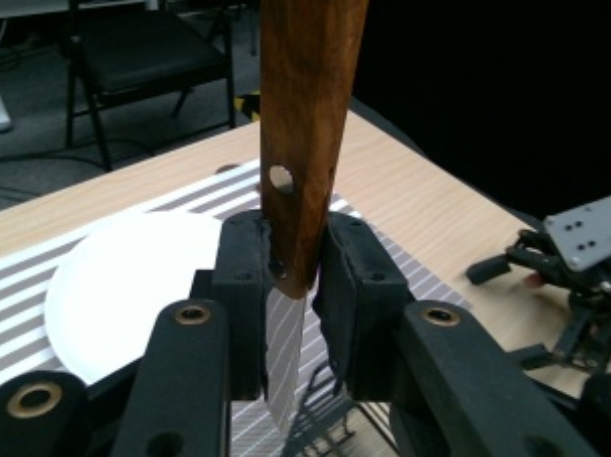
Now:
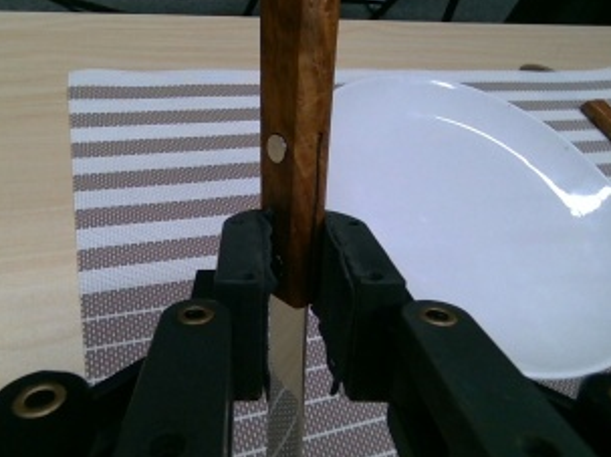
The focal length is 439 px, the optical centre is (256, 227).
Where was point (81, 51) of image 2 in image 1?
out of view
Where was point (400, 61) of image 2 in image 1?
[128, 201]
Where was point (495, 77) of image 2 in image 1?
[196, 187]
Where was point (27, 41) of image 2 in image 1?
out of view
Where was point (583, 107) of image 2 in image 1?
[256, 188]
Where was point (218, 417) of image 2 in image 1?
on the gripper
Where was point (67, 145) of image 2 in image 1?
out of view
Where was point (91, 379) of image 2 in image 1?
out of view
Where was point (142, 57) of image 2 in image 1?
out of view
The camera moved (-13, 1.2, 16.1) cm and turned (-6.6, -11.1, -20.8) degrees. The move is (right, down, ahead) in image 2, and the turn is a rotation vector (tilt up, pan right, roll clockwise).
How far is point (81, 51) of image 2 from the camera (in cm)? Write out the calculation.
Match in image 1: out of view, so can't triangulate
Depth by eye ~ 27.9 cm
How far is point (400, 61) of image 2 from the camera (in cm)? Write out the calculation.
Match in image 1: (128, 201)
Lens distortion: small
Without the rotation = (128, 201) rotated by (6.6, 11.1, 20.8) degrees = (239, 124)
Shift in x = 239 - 400 = -161 px
Pixels from centre = 239 - 256 = -17 px
Depth = (focal length * move right - pixels from centre * move ahead) / shift = (439 * (-13) - (-17) * 16.1) / (-161) = (-5707 - (-273.7)) / (-161) = -5433.3 / (-161) = 33.7 cm
